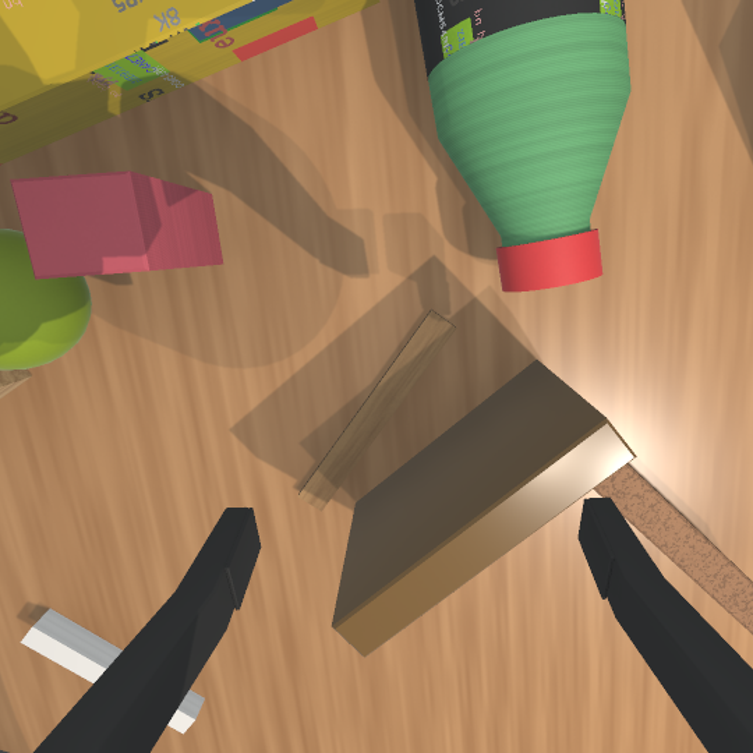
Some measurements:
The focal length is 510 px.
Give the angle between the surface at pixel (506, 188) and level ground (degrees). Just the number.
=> 48
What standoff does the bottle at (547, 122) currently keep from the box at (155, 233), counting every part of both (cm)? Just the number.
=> 8
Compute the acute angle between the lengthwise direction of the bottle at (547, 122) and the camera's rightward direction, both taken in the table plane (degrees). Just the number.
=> 78
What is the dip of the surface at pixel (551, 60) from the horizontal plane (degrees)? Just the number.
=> 0
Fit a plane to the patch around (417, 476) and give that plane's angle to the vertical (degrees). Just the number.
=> 0
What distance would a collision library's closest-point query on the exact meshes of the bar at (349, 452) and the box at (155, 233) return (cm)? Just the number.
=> 7
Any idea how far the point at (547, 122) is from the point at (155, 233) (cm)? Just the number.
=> 10
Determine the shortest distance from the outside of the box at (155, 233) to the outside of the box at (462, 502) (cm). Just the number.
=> 10
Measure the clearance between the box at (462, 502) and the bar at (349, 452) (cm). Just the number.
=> 1
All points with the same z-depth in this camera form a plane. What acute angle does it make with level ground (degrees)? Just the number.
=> 14
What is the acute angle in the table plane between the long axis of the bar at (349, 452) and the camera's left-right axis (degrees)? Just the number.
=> 55
